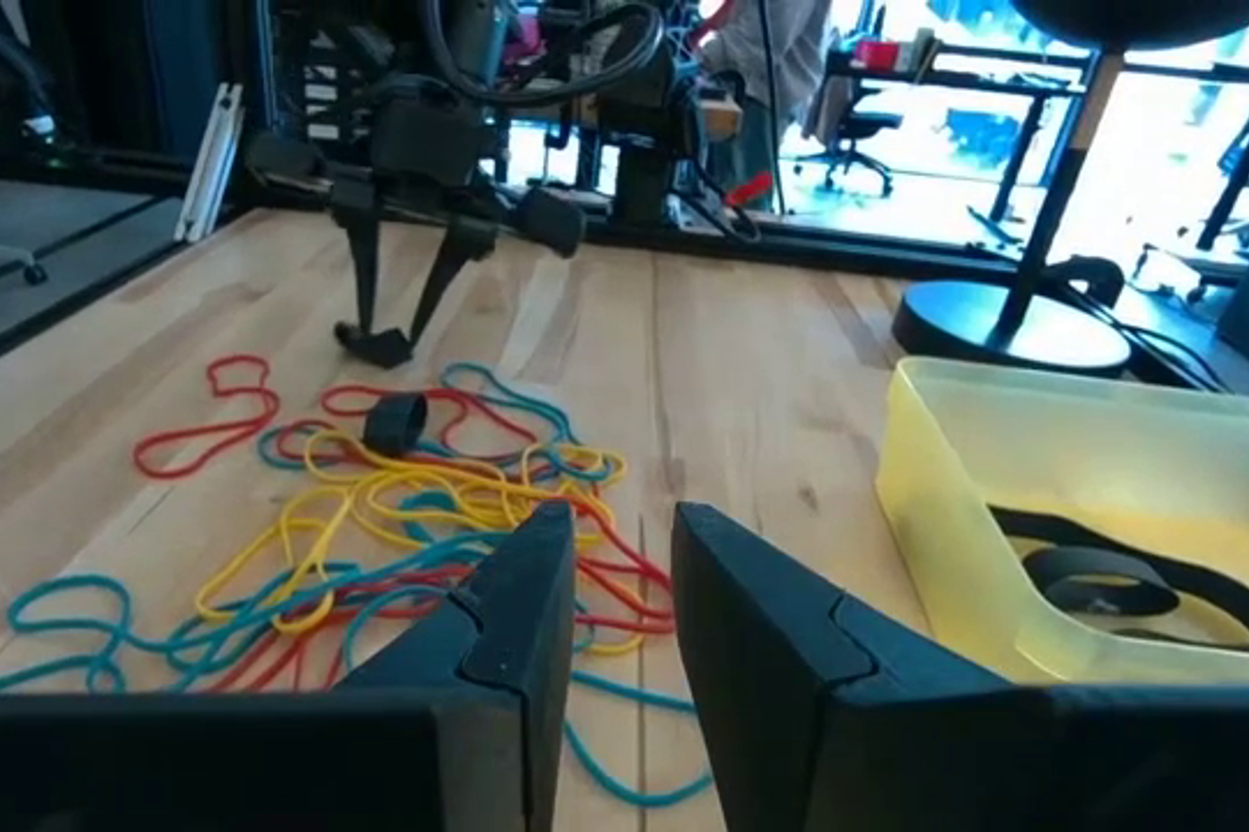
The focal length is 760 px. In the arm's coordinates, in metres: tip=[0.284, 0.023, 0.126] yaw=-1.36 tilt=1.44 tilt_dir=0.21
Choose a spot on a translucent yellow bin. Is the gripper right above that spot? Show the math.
Translucent yellow bin: at (1173, 465)
Where the gripper would land: below the picture
Offset right in the picture ≈ 0.304 m
Offset up in the picture ≈ 0.236 m
Picture right, in the arm's axes = (cos(yaw), sin(yaw)) = (cos(-1.36), sin(-1.36)) = (0.209, -0.978)
Picture up, in the arm's axes = (-sin(yaw), cos(yaw)) = (0.978, 0.209)
Move = offset right · picture right + offset up · picture up = 0.304 · (0.209, -0.978) + 0.236 · (0.978, 0.209) = (0.294, -0.248) m
Goal = tip + move = (0.284, 0.023) + (0.294, -0.248) = (0.578, -0.225) m
Length of the move = √(0.294² + (-0.248)²) = 0.385 m
Lined up (within 0.02 m)? 0.385 ≥ 0.02, so no
